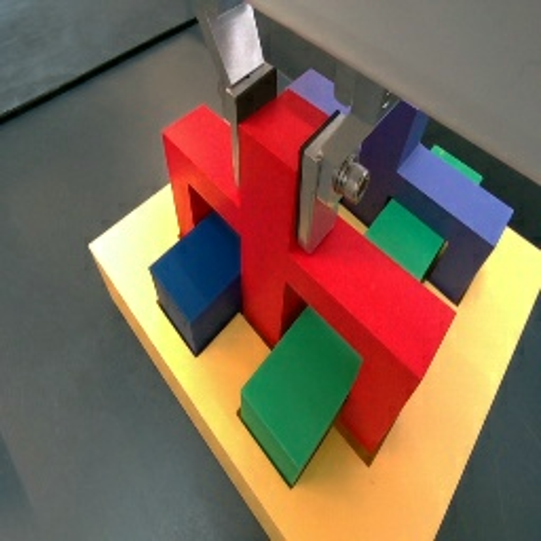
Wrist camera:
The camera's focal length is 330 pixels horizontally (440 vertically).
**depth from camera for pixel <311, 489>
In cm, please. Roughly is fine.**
16

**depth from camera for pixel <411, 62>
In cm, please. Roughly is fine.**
7

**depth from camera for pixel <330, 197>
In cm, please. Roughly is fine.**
12

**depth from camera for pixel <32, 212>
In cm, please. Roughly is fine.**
30

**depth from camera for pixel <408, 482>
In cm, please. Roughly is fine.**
16

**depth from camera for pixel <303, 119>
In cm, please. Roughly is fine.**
13

